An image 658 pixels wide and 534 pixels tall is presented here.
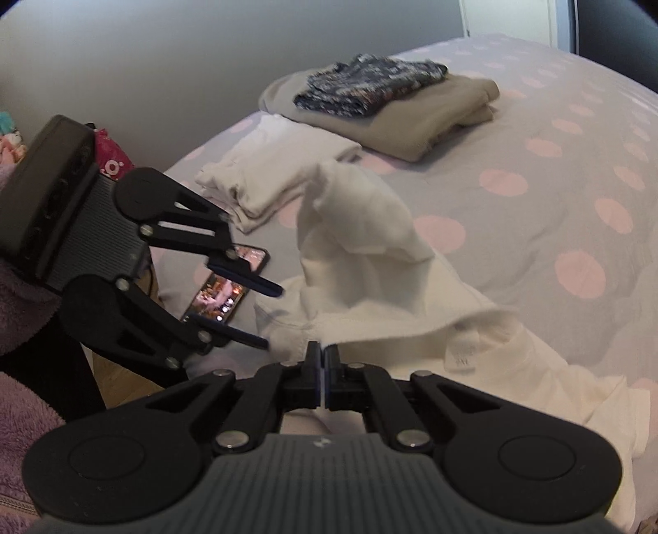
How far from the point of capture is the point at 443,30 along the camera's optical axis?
67.06 inches

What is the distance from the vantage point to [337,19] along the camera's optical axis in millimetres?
1338

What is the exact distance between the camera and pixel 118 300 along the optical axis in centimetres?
16.1

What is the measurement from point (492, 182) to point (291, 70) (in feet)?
5.01

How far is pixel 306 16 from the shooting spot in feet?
4.10

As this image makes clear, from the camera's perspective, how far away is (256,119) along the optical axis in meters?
0.76

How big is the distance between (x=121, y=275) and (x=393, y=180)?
14.79 inches

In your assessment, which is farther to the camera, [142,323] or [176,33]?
[176,33]

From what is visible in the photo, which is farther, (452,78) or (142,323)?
(452,78)

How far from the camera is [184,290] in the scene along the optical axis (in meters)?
0.43

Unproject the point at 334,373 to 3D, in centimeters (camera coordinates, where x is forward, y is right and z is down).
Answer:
(10.3, 0.4, 3.4)

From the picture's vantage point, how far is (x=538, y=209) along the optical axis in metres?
0.33

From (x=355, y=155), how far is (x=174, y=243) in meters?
0.39

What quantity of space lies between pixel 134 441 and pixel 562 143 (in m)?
0.66

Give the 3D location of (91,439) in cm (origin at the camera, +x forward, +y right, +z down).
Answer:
(4.5, -5.0, 3.6)

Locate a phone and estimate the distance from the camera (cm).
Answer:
(225, 288), 38.8 cm

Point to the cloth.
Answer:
(369, 254)

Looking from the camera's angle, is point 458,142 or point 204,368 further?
point 458,142

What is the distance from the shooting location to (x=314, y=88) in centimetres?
54.3
